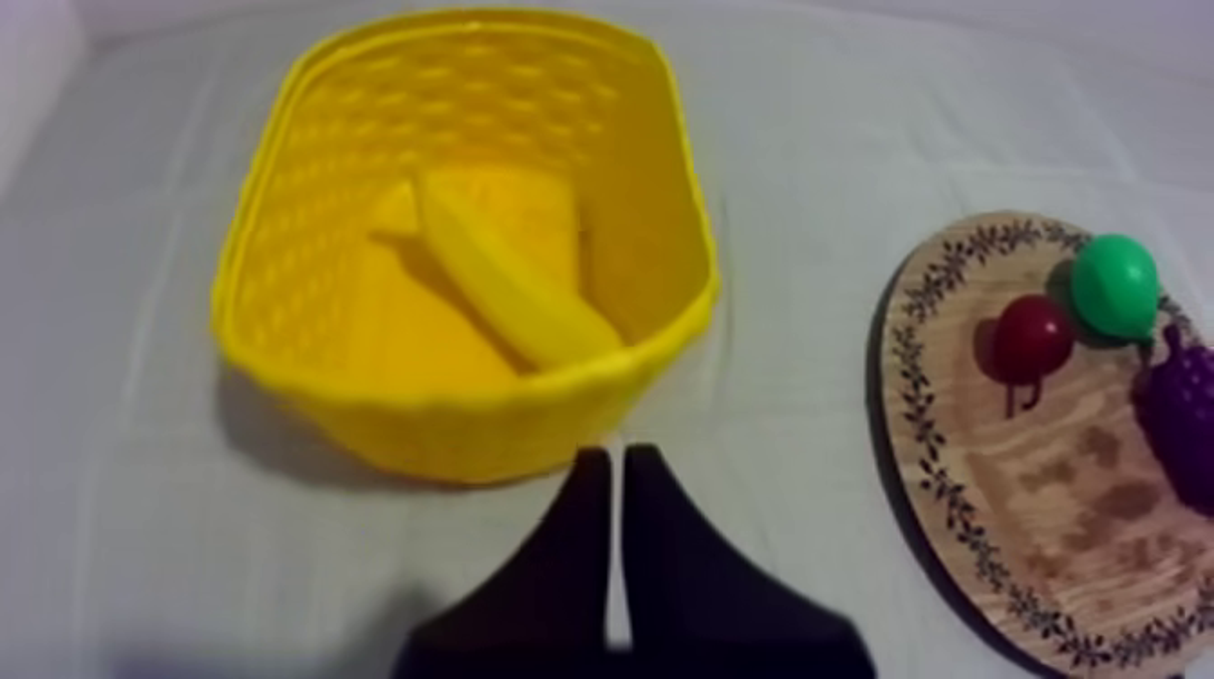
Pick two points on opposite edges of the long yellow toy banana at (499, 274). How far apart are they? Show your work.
Actual size ≈ 3.4 cm
Edges: (473, 304), (518, 254)
Size in the image = √((518 - 473)² + (304 - 254)²) = 67 px
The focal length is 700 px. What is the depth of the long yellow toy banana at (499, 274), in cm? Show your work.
Depth = focal length · actual size / size in the image = 700 · 3.4 / 67 = 35.5 cm
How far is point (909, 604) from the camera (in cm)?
30.7
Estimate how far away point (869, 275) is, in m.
0.421
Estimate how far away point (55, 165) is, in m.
0.441
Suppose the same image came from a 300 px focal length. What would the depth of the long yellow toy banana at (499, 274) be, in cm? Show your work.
Depth = focal length · actual size / size in the image = 300 · 3.4 / 67 = 15.2 cm
